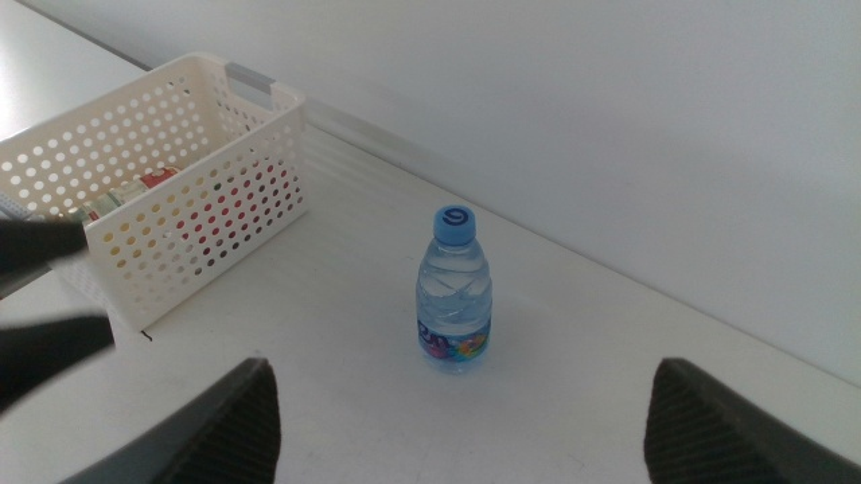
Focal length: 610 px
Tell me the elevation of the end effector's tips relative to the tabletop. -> about 36.0 centimetres
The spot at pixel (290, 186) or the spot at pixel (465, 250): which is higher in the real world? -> the spot at pixel (465, 250)
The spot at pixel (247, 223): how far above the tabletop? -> about 4.4 centimetres
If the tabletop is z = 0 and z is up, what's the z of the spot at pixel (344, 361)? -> about 0.0 centimetres
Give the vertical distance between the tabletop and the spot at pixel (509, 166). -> about 7.3 centimetres
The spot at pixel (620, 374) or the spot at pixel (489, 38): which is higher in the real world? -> the spot at pixel (489, 38)
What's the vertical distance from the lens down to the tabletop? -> about 46.5 centimetres
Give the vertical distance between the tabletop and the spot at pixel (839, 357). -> about 2.2 centimetres
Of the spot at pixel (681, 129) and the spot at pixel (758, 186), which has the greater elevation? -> the spot at pixel (681, 129)
